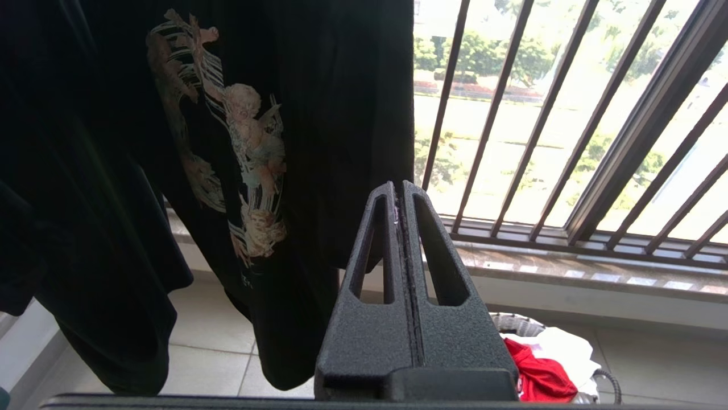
the spot at pixel (547, 46) camera range	83.5 cm
the spot at pixel (541, 382) camera range	81.7 cm
the spot at pixel (650, 228) camera range	120.4 cm
the spot at pixel (454, 209) camera range	121.7 cm
the spot at pixel (635, 185) camera range	109.0 cm
the spot at pixel (563, 127) camera range	97.7 cm
the spot at pixel (509, 180) distance from viewpoint	111.5 cm
line length the spot at pixel (541, 382) to the spot at pixel (547, 46)	75.7 cm
